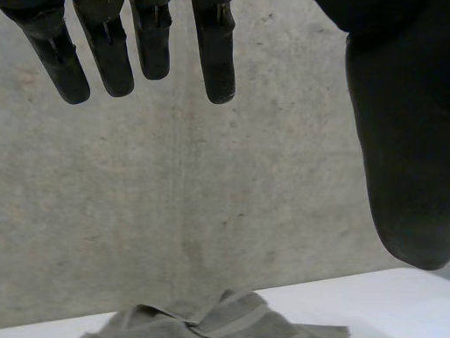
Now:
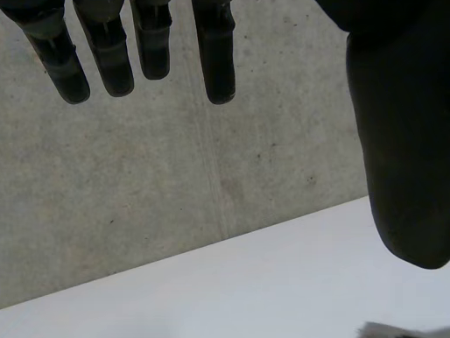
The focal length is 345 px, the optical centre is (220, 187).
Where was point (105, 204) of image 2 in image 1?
[57, 244]
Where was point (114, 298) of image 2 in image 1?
out of view
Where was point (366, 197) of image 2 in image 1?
[320, 281]
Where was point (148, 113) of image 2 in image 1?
[124, 161]
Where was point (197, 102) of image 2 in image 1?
[175, 160]
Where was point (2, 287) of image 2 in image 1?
out of view
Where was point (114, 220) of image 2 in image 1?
[62, 262]
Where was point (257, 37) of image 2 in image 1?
[244, 112]
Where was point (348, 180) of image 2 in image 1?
[305, 262]
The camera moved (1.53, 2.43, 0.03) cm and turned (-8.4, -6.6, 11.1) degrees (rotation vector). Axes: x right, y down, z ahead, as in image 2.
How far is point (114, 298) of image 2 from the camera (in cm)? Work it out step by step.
Match in image 1: out of view, so can't triangulate
Depth by eye ≈ 56.4 cm
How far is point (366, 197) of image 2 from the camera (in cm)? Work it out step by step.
Match in image 1: (320, 281)
Lens distortion: small
Corrected for the turn = (320, 281) rotated by (8.4, 6.6, -11.1) degrees = (373, 206)
Parallax in y = 206 - 197 = 9 px, too small to triangulate
Depth by eye ≈ 79.6 cm
